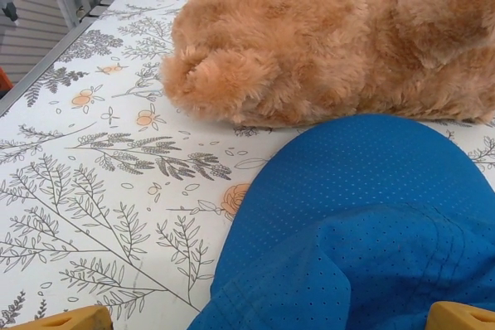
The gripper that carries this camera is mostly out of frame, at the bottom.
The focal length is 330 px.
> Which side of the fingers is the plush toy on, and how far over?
left by 8 millimetres
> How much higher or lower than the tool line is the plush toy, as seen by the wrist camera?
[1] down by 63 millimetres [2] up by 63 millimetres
2
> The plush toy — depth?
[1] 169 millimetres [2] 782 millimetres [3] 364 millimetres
1
